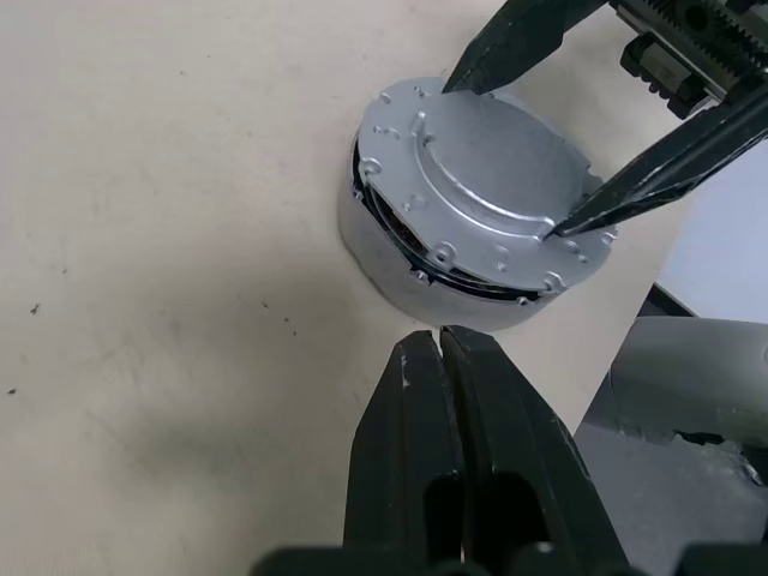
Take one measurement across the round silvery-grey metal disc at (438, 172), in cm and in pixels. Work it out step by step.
True size ≈ 6.7 cm
Edges: (359, 148), (568, 211)
Size in pixels = sqrt((568 - 359)^2 + (211 - 148)^2) = 218 px
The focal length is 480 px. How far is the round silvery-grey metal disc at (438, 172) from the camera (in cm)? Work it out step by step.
Depth = focal length * true size / size in pixels = 480 * 6.7 / 218 = 14.8 cm
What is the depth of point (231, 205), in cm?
15.7
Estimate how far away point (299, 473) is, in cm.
12.8
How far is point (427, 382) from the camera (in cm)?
7.6
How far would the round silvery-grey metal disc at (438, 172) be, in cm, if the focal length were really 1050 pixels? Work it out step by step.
Depth = focal length * true size / size in pixels = 1050 * 6.7 / 218 = 32.3 cm
